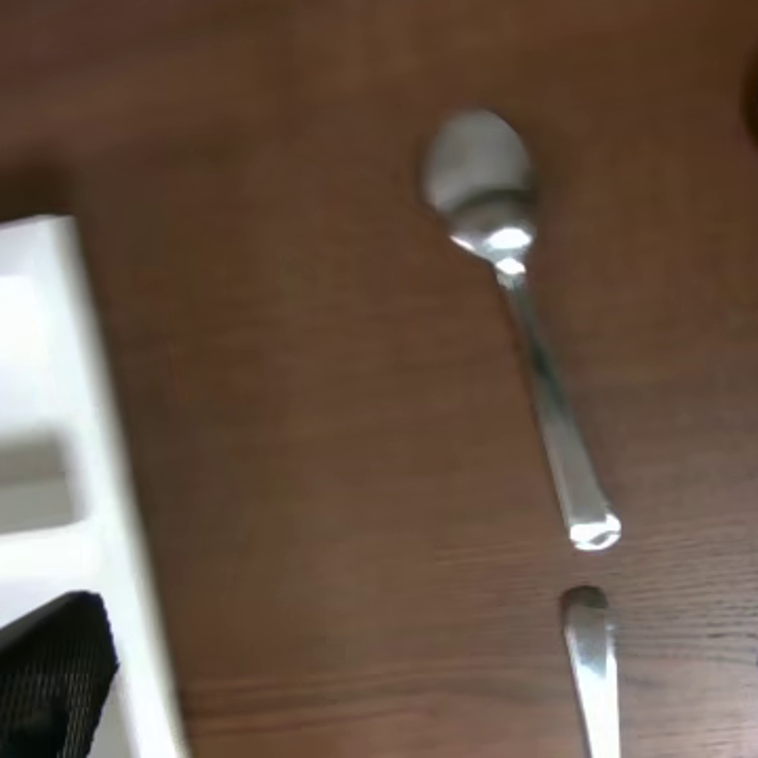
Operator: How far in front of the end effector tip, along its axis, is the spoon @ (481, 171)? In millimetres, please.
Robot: 210 millimetres forward.
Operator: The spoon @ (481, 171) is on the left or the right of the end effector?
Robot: Right, I think.
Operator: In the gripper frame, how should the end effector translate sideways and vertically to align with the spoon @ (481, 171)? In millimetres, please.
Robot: The gripper should go 19 millimetres right and 32 millimetres up.
